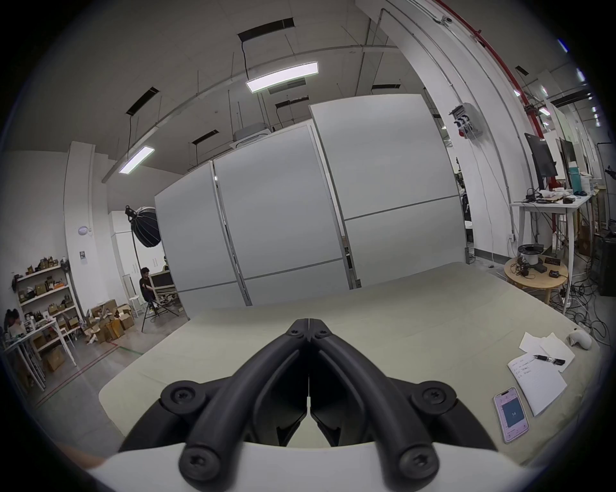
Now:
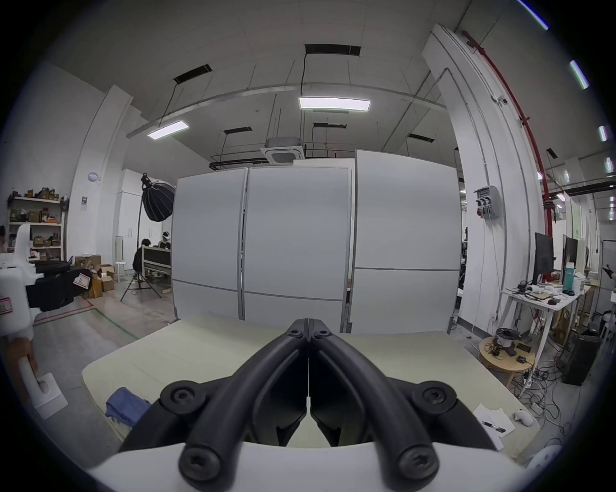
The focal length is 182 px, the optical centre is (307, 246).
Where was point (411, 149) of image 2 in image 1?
hidden
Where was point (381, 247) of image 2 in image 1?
[366, 192]
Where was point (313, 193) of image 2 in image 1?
[279, 161]
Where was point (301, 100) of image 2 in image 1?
[250, 83]
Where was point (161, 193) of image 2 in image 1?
[148, 218]
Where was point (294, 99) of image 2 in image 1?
[244, 86]
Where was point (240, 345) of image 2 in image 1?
[241, 330]
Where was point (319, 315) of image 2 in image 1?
[324, 281]
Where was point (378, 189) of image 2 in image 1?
[343, 135]
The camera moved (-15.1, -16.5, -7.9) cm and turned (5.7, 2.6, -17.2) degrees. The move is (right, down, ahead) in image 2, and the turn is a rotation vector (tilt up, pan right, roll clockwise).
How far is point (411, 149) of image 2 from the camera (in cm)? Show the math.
In image 1: hidden, so can't triangulate
Estimated depth: about 654.2 cm
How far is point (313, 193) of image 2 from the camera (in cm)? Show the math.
In image 1: (279, 161)
Lens distortion: too large to triangulate
Estimated depth: about 159.3 cm
